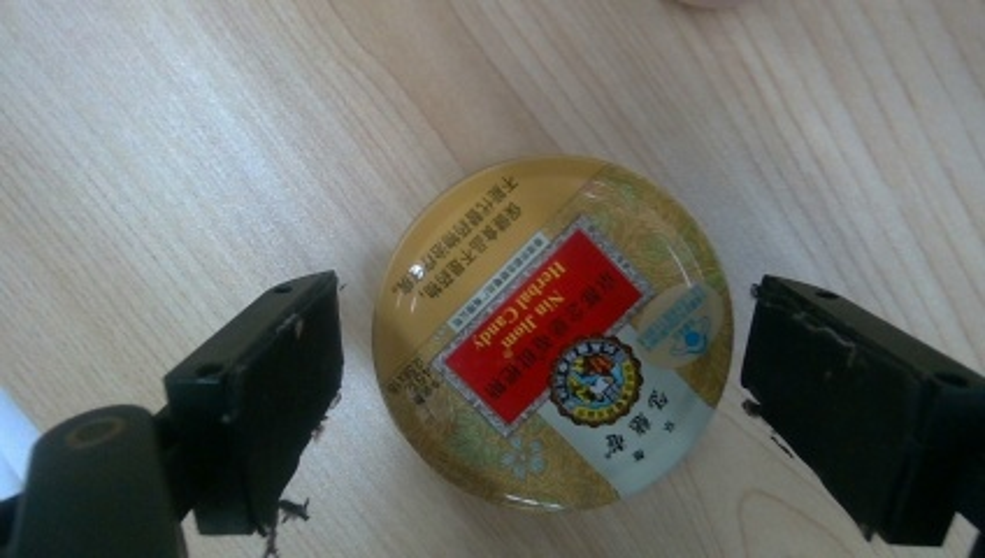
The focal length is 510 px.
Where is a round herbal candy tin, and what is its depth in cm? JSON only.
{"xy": [551, 319], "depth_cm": 9.7}
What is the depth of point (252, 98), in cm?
11.4
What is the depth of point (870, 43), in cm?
11.8
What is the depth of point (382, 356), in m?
0.097
